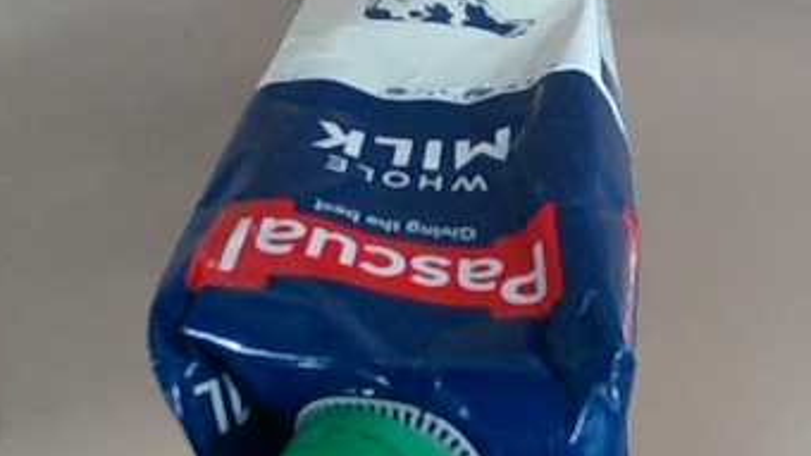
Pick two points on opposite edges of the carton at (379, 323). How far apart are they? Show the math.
Real size ≈ 6.8 cm
Edge pixels: (151, 317), (635, 331)
Apparent size = √((635 − 151)² + (331 − 317)²) = 484 px
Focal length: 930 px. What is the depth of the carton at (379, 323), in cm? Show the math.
Depth = focal length × real size ÷ apparent size = 930 × 6.8 ÷ 484 = 13.1 cm
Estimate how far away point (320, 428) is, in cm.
11.9
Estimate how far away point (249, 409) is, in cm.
12.7
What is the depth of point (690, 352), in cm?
48.1
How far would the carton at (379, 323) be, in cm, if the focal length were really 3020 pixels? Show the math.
Depth = focal length × real size ÷ apparent size = 3020 × 6.8 ÷ 484 = 42.4 cm
